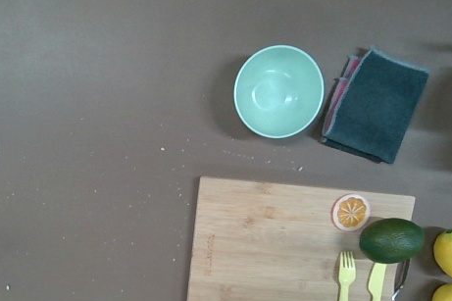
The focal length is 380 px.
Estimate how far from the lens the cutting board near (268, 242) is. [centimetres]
It's 58.5 centimetres away.
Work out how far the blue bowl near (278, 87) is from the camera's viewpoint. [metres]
0.537 metres.
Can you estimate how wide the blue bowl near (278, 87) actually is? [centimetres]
Best guess: 11.7 centimetres.
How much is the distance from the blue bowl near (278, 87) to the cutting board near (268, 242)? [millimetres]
approx 230 millimetres
